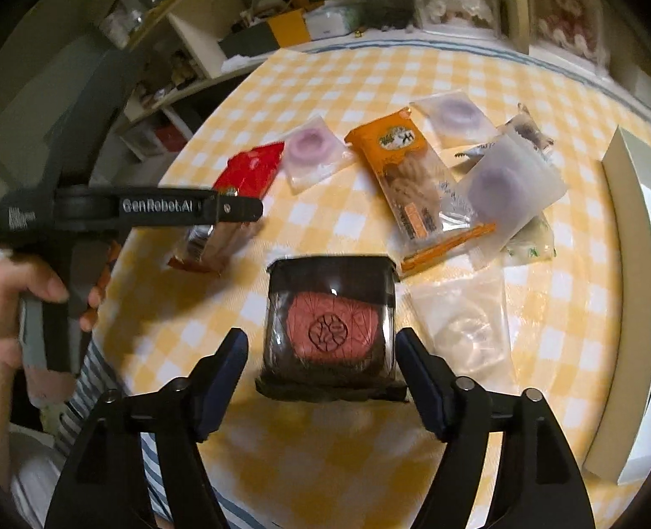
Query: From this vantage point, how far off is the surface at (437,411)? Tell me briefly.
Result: That's 64mm.
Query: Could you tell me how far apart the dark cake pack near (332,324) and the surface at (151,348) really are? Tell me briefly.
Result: Close to 169mm.
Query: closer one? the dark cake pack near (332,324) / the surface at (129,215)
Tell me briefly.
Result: The surface at (129,215) is closest.
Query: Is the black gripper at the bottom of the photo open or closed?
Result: It is open.
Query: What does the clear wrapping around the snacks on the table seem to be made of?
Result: It seems to be made of thin, see-through plastic.
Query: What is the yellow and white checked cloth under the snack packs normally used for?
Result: It is normally used to cover and protect a table.
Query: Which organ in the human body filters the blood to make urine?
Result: The kidney
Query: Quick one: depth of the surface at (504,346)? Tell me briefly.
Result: Its depth is about 116mm.
